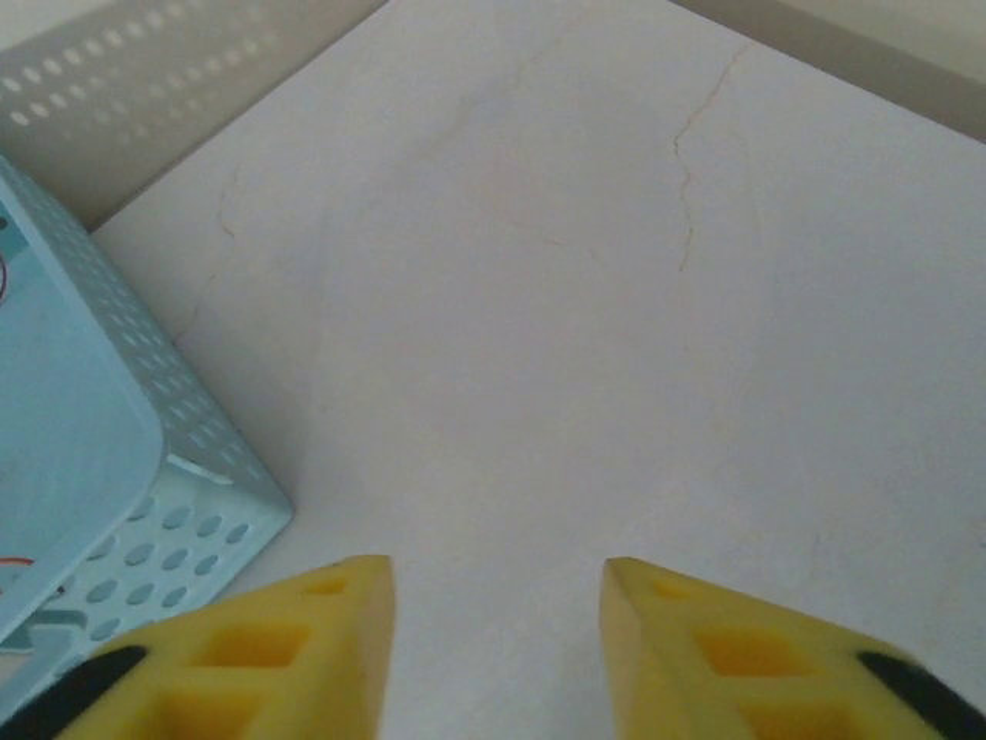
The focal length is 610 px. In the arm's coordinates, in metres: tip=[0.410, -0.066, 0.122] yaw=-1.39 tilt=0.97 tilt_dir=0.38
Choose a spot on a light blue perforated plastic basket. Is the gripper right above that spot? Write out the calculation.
Light blue perforated plastic basket: at (139, 501)
Going straight down, the gripper lands at: (593, 634)
Offset right in the image ≈ -0.102 m
Offset up in the image ≈ 0.026 m
Image right, in the arm's axes = (cos(yaw), sin(yaw)) = (cos(-1.39), sin(-1.39)) = (0.180, -0.984)
Image up, in the arm's axes = (-sin(yaw), cos(yaw)) = (0.984, 0.180)
Move = offset right × image right + offset up × image up = -0.102 × (0.180, -0.984) + 0.026 × (0.984, 0.180) = (0.007, 0.105) m
Goal = tip + move = (0.410, -0.066) + (0.007, 0.105) = (0.417, 0.039) m
Distance to move = √(0.007² + 0.105²) = 0.105 m
Lined up (within 0.02 m)? 0.105 ≥ 0.02, so no
